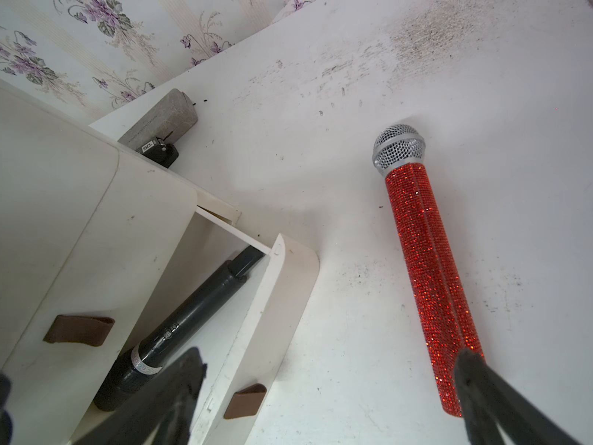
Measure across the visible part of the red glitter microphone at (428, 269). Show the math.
True span ≈ 3.7 cm
Edge pixels: (409, 275), (454, 263)
Span in the image = √((454 - 409)² + (275 - 263)²) = 47 px
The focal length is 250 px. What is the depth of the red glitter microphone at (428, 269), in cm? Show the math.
Distance = focal length × true span / span in the image = 250 × 3.7 / 47 = 19.7 cm
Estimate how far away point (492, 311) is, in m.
0.211
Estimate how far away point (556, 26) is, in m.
0.260
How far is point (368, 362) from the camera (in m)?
0.233
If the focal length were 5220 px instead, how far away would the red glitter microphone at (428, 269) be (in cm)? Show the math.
Distance = focal length × true span / span in the image = 5220 × 3.7 / 47 = 410.9 cm
